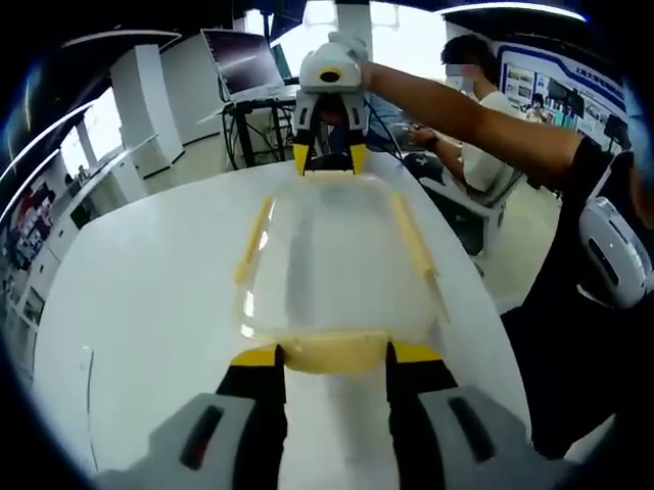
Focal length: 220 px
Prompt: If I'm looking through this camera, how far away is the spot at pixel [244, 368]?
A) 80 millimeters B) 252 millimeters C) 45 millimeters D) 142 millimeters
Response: A

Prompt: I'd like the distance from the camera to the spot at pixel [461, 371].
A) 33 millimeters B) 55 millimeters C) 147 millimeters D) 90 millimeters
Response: C

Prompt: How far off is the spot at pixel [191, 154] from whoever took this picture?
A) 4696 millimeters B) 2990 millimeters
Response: B

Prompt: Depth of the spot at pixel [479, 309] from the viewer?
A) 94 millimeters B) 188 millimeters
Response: B

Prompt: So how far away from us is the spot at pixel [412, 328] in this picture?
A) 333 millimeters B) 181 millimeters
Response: B

